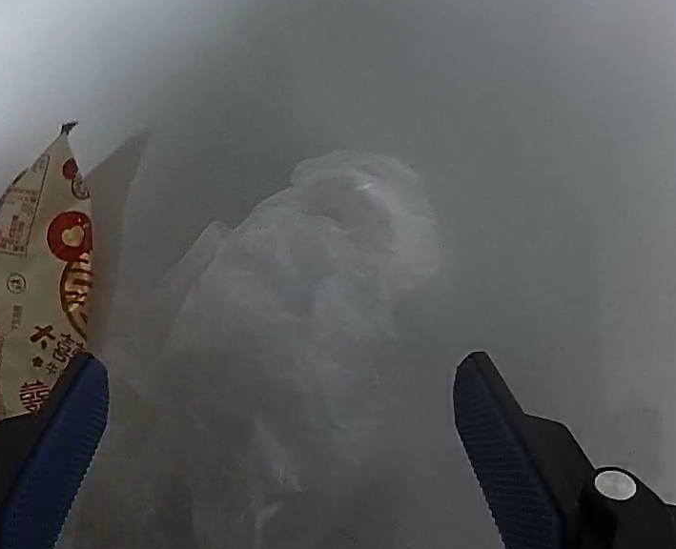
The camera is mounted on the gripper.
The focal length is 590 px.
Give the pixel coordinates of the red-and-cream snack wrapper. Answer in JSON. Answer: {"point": [30, 282]}
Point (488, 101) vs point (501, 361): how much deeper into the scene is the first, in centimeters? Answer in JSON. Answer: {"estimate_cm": 3.4}
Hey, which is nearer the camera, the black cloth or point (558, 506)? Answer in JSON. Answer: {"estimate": null}
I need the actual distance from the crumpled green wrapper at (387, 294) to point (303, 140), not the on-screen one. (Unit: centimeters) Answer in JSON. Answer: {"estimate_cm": null}
